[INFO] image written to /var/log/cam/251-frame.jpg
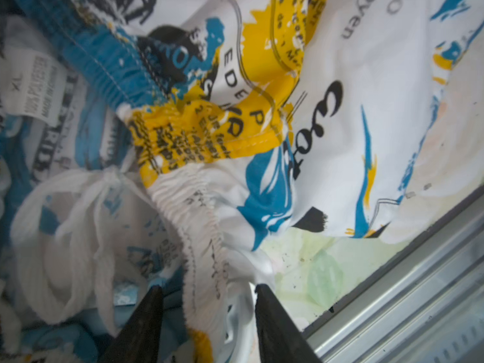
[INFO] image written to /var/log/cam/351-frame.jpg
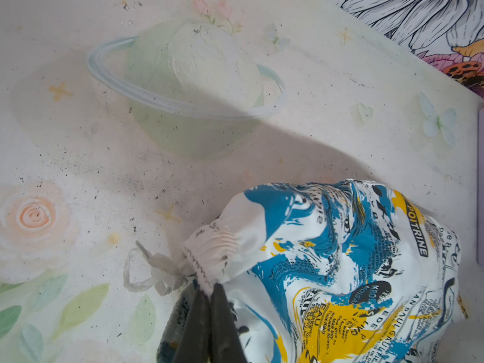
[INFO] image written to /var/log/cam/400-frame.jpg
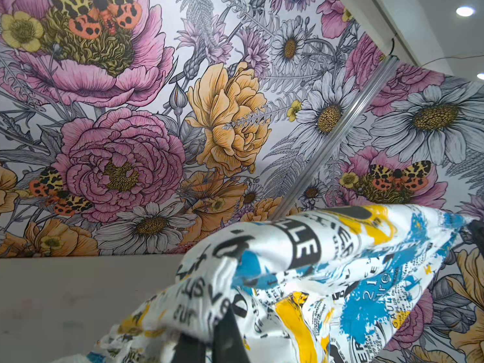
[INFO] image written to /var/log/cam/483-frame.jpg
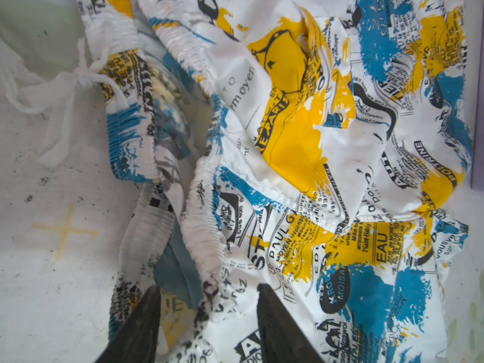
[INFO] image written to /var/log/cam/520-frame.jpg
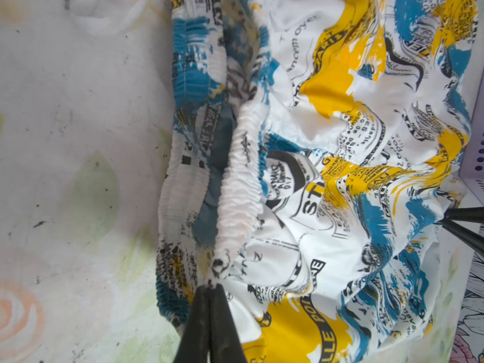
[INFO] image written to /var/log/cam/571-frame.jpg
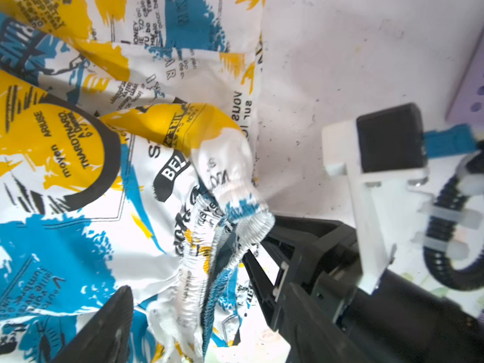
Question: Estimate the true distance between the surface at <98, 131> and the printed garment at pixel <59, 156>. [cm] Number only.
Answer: 2.4

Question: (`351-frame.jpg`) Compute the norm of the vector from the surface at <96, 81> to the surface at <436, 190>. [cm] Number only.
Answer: 58.7

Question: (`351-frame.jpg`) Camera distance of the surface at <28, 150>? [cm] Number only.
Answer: 20.3

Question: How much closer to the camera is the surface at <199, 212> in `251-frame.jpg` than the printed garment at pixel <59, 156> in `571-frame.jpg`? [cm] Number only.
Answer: 2.6

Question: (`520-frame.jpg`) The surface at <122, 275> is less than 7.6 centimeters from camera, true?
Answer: no

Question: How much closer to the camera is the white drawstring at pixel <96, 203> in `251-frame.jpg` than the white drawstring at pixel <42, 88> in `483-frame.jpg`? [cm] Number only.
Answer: 3.0

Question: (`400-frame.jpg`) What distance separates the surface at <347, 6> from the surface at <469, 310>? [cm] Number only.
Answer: 79.8

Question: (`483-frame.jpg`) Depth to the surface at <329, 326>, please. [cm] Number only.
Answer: 22.4

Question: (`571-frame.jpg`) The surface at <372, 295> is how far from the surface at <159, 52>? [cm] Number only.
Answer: 20.0

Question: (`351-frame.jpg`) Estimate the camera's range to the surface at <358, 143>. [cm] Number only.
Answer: 39.8

